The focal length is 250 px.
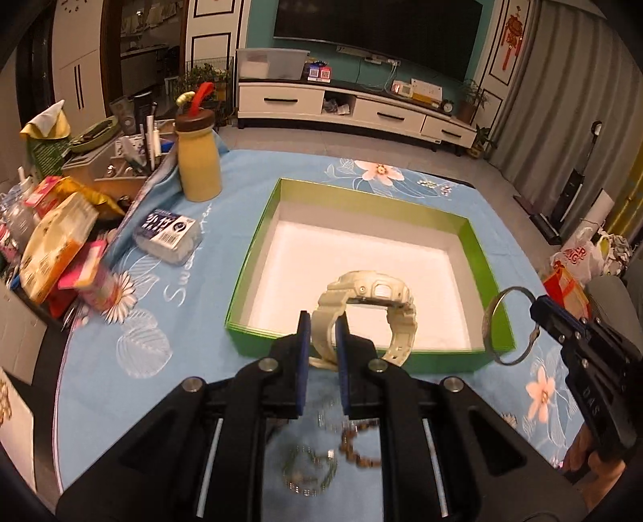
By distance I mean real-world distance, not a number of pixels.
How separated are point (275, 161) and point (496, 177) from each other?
8.069 feet

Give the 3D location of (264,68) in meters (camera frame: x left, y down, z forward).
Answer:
(0.386, -1.254, 1.284)

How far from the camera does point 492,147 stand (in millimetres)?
2070

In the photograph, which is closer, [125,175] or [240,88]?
[125,175]

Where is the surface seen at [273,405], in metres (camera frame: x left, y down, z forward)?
(0.013, 0.042, 0.058)

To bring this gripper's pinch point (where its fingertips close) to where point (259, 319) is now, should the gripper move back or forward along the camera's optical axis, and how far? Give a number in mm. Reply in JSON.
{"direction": "forward", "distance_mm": 116}

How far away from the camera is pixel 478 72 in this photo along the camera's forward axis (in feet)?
4.904

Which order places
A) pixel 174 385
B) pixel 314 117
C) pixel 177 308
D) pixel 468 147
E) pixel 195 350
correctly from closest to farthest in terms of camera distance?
pixel 174 385, pixel 195 350, pixel 177 308, pixel 314 117, pixel 468 147

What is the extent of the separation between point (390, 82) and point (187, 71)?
1677mm

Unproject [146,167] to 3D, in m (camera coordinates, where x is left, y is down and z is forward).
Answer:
(0.278, -0.139, 0.302)

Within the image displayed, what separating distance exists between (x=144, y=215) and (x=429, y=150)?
7.286ft

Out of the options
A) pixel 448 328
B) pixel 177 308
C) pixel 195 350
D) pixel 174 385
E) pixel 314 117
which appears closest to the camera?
pixel 174 385

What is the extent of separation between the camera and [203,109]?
0.291m

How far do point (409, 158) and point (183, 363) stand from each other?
188.5 cm

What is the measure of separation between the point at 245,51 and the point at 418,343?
5.942 ft

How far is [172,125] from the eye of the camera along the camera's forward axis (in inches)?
14.01

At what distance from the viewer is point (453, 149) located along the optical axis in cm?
202.8

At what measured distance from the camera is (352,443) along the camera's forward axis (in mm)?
175

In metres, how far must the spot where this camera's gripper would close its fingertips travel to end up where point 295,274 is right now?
0.165

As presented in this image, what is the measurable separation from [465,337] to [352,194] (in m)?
0.235

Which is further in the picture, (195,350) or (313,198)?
(313,198)

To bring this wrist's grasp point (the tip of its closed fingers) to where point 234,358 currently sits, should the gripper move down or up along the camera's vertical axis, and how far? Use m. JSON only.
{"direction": "down", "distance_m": 0.067}

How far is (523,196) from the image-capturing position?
5.829 ft

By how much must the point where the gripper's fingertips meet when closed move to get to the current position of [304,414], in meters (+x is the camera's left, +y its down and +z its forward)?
(0.015, 0.112, 0.060)

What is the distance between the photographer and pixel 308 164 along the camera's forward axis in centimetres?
47.5

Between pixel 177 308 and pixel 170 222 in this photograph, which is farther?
pixel 170 222

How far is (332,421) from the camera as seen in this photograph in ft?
0.622
